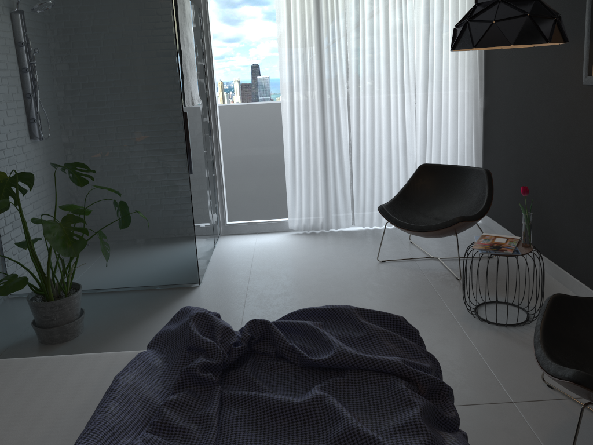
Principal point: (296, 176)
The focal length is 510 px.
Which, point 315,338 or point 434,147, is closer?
point 315,338

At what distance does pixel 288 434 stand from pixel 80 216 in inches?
108

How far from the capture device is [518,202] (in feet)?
13.4

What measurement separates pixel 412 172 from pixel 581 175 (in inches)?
69.3

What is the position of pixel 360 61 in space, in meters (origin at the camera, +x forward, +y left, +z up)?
(4.62, -0.58, 1.04)

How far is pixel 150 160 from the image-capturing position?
357 cm

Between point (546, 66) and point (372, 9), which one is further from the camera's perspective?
point (372, 9)

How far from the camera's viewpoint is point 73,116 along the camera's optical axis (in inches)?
138

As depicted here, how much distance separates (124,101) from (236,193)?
1.69 metres

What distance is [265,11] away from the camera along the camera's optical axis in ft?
15.1

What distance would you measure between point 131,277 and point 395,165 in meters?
2.52

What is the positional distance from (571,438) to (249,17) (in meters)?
3.87

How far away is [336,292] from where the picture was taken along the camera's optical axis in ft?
11.6

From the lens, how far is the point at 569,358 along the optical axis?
6.72 feet

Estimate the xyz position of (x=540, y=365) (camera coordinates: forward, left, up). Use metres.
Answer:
(1.96, -0.93, -0.73)

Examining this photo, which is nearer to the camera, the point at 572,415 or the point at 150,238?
the point at 572,415

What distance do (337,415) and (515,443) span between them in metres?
1.08

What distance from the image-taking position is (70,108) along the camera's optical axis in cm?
349

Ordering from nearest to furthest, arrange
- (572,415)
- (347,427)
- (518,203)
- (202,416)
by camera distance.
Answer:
(347,427) → (202,416) → (572,415) → (518,203)

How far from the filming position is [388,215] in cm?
385

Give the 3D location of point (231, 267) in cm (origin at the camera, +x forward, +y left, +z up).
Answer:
(410, 52, -72)

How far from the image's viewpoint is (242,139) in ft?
15.8

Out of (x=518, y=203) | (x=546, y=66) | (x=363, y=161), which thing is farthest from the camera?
(x=363, y=161)
